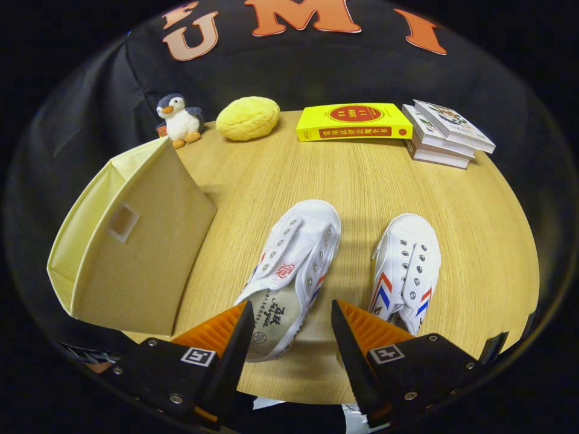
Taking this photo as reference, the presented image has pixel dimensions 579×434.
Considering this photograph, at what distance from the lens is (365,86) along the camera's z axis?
489mm

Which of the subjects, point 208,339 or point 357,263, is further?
point 357,263

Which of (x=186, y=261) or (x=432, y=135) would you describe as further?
(x=432, y=135)

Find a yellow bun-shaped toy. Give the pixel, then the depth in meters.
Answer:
(246,118), 0.419 meters

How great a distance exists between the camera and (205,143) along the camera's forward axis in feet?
1.79

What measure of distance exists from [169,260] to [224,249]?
93 mm

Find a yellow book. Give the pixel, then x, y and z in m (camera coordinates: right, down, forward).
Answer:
(353,122), at (0.144, -0.251, 0.390)

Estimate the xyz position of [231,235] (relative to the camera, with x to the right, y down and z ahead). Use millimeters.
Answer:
(-97, 34, 318)

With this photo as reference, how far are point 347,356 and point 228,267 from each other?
0.23 metres

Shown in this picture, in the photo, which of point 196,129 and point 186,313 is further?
point 196,129

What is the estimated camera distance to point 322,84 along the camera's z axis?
0.53m

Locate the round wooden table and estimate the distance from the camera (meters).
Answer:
(356,180), 0.347 meters

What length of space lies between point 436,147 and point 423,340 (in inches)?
17.50

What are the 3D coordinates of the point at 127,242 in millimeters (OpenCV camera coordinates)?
(-176, 29, 160)

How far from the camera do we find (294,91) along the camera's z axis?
0.58 metres

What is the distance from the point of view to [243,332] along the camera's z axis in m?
0.10

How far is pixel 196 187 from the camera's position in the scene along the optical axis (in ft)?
0.93

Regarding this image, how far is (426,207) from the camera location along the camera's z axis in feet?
0.94

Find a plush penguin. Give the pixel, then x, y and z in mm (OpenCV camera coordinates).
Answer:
[180, 120], at (-353, -365, 499)

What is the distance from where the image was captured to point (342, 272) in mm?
253

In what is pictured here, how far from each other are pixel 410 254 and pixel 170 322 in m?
0.34

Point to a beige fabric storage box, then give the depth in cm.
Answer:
(139,241), 17.9 cm
